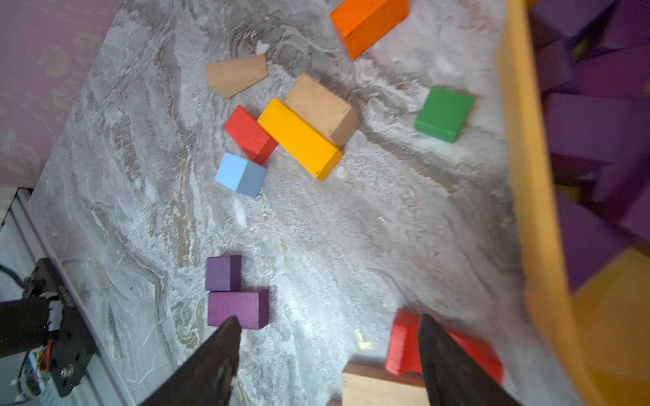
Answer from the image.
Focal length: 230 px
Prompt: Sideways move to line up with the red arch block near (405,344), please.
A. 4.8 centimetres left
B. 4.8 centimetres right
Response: B. 4.8 centimetres right

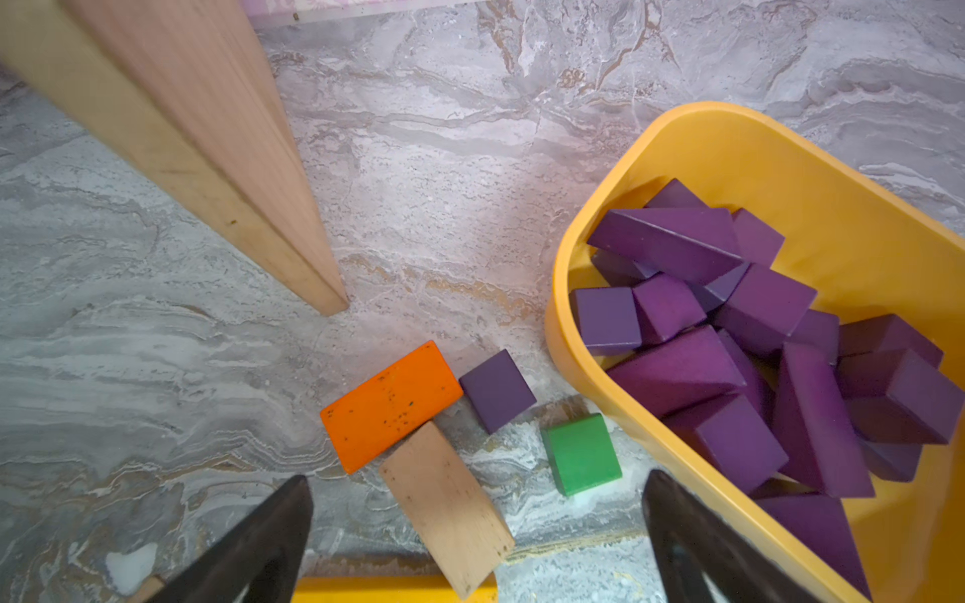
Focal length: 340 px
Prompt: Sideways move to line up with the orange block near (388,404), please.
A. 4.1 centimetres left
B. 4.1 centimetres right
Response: A. 4.1 centimetres left

